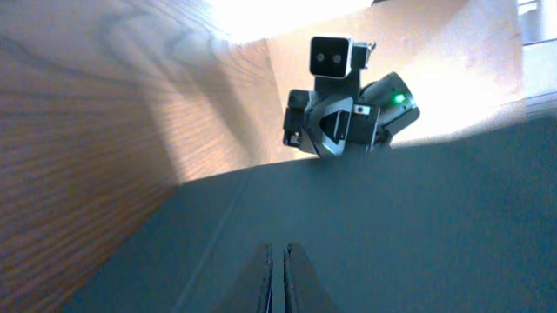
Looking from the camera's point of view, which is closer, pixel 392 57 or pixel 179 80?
pixel 179 80

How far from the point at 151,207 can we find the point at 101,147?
68 millimetres

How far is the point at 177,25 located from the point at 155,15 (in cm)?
4.9

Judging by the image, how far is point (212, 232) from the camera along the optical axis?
21.2 centimetres

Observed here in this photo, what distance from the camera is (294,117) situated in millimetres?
324

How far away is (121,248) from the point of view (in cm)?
20.7

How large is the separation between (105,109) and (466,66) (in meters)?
1.003

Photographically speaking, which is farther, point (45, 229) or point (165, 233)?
point (165, 233)

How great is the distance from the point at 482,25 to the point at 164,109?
3.174 feet

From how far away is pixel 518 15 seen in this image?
2.661 ft

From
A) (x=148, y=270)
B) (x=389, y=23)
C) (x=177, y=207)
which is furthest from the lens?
(x=389, y=23)

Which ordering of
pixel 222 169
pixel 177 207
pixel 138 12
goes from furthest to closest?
1. pixel 222 169
2. pixel 138 12
3. pixel 177 207

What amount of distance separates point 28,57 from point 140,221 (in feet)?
0.444

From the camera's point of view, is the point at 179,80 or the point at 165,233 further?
the point at 179,80

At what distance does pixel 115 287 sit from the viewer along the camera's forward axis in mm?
172

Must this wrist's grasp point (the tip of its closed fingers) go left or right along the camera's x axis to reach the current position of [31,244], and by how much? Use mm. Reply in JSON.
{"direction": "left", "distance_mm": 134}

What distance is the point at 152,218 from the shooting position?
0.243 m

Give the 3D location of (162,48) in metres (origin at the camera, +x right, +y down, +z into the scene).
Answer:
(-0.136, -0.125, 0.322)

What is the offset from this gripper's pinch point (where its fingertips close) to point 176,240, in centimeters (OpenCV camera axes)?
(-7.7, 2.8, 11.4)

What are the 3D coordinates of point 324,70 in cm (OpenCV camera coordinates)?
(4.7, -9.2, 30.3)

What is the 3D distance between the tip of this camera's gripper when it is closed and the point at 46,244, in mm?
147

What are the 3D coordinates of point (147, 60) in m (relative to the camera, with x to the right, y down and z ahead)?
(-0.137, -0.099, 0.289)

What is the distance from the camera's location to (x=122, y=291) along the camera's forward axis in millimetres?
168

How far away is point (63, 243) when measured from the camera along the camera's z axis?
0.168m

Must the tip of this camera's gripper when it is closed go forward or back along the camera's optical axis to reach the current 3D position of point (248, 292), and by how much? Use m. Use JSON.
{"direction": "back", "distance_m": 0.034}

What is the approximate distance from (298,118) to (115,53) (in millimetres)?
188

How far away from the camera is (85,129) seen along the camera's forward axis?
20.0 centimetres
